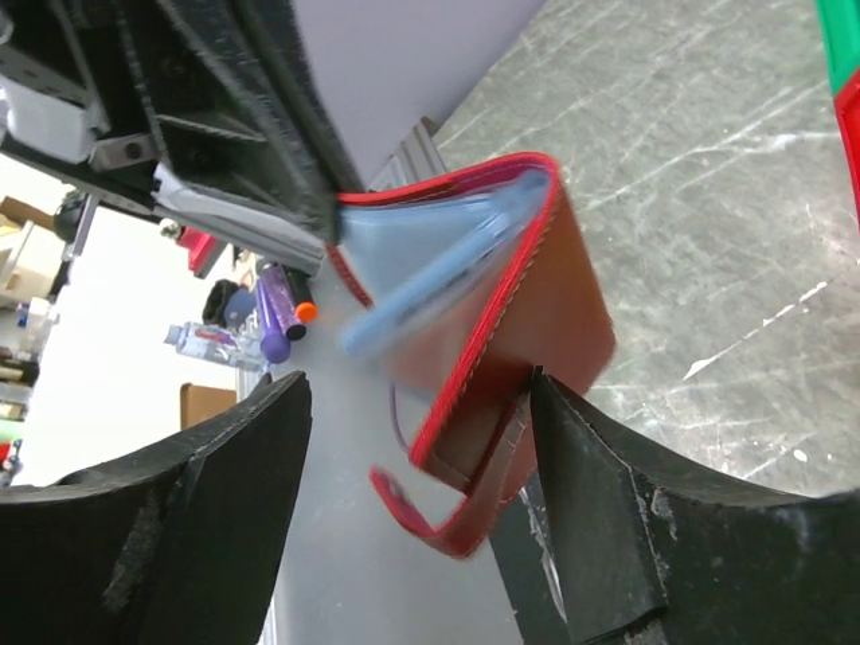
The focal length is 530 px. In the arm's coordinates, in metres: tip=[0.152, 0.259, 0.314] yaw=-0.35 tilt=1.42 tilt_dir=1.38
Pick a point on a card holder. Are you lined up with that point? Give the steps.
Card holder: pixel (542, 316)
Going straight down, the gripper lands at: (773, 499)
Error right in the image: about 0.035 m, after correcting for the viewing angle (in raw pixels, the point is left of the landing spot)
Error up in the image: about 0.013 m
Image right, in the arm's axes = (cos(yaw), sin(yaw)) = (cos(-0.35), sin(-0.35)) = (0.939, -0.343)
Image up, in the arm's axes = (-sin(yaw), cos(yaw)) = (0.343, 0.939)
Move = error right * image right + error up * image up = 0.035 * (0.939, -0.343) + 0.013 * (0.343, 0.939) = (0.037, 0.000) m
Target = tip + move = (0.152, 0.259) + (0.037, 0.000) = (0.189, 0.259) m
Distance to move = sqrt(0.037^2 + 0.000^2) = 0.037 m
Lined up (within 0.02 m)? 0.037 >= 0.02, so no
